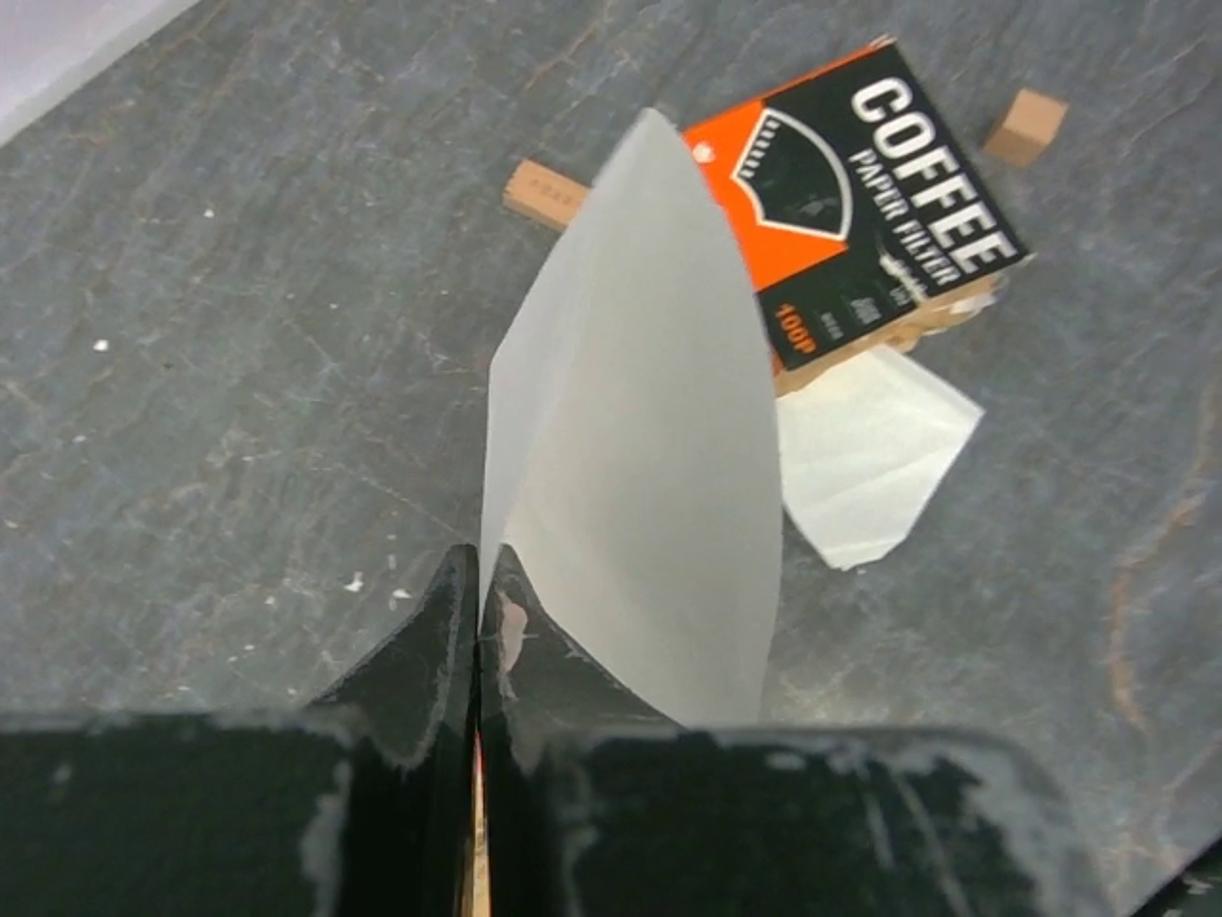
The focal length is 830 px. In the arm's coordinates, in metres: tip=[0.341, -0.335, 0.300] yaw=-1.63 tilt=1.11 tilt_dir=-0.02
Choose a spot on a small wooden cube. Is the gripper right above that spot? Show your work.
Small wooden cube: pixel (1026, 132)
Spot straight below the gripper: (529, 622)
Gap right in the picture ~ 0.265 m
Gap up in the picture ~ 0.248 m
Picture right, in the arm's axes = (cos(yaw), sin(yaw)) = (cos(-1.63), sin(-1.63)) = (-0.059, -0.998)
Picture up, in the arm's axes = (-sin(yaw), cos(yaw)) = (0.998, -0.059)
Move = gap right * picture right + gap up * picture up = 0.265 * (-0.059, -0.998) + 0.248 * (0.998, -0.059) = (0.232, -0.279) m
Goal = tip + move = (0.341, -0.335) + (0.232, -0.279) = (0.573, -0.614) m
Length of the move = sqrt(0.232**2 + (-0.279)**2) = 0.363 m
Lined up (within 0.02 m)? 0.363 >= 0.02, so no
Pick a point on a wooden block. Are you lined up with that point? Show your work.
Wooden block: pixel (541, 191)
Spot straight below the gripper: (529, 622)
Gap right in the picture ~ 0.010 m
Gap up in the picture ~ 0.231 m
Picture right, in the arm's axes = (cos(yaw), sin(yaw)) = (cos(-1.63), sin(-1.63)) = (-0.059, -0.998)
Picture up, in the arm's axes = (-sin(yaw), cos(yaw)) = (0.998, -0.059)
Move = gap right * picture right + gap up * picture up = 0.010 * (-0.059, -0.998) + 0.231 * (0.998, -0.059) = (0.230, -0.024) m
Goal = tip + move = (0.341, -0.335) + (0.230, -0.024) = (0.571, -0.359) m
Length of the move = sqrt(0.230**2 + (-0.024)**2) = 0.231 m
Lined up (within 0.02 m)? 0.231 >= 0.02, so no
